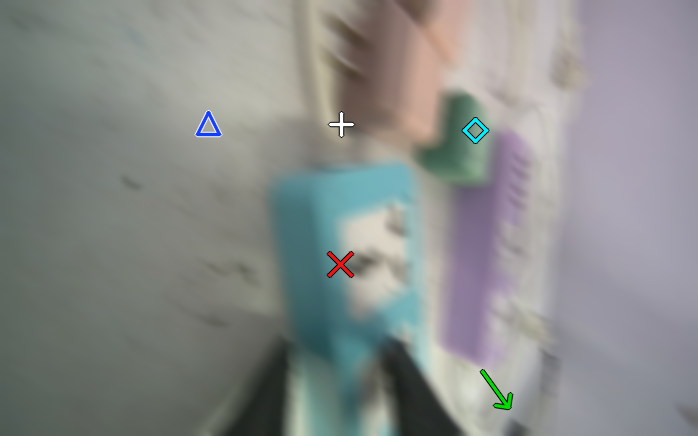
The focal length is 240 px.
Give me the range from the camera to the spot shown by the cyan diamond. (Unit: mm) 140
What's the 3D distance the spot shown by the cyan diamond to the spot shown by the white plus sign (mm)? 81
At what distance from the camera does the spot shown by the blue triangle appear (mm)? 78
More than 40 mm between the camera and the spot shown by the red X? yes
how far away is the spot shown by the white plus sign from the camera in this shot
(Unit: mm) 112
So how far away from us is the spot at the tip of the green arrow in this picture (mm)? 328
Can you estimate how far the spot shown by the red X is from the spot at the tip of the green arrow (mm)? 405
